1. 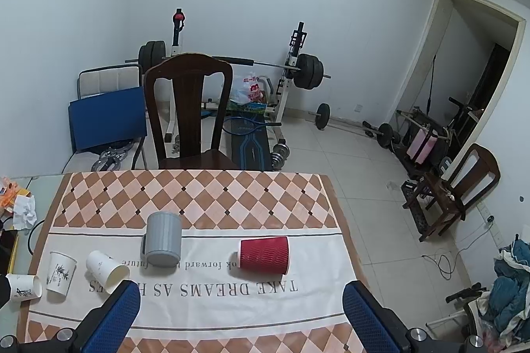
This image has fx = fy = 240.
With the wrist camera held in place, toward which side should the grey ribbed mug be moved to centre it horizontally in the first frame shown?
right
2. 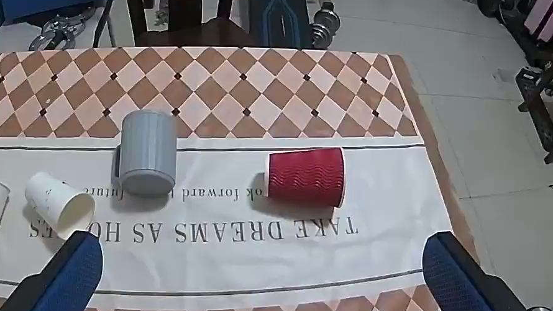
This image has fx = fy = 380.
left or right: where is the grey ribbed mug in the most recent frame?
left
